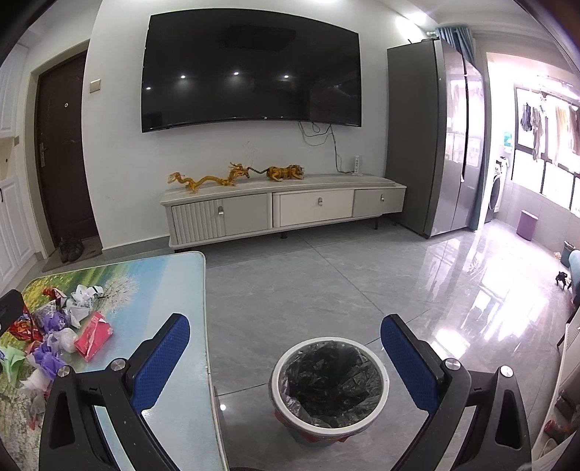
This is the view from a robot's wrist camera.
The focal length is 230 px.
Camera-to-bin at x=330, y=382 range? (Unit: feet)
1.6
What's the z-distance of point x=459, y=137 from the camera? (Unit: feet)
4.5
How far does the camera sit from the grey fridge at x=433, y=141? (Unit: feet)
4.6
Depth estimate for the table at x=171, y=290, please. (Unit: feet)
1.1
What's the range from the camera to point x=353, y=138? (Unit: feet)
5.7
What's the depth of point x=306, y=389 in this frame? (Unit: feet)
1.7
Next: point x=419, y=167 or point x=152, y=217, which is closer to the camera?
point x=152, y=217
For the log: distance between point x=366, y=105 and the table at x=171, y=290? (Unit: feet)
6.5
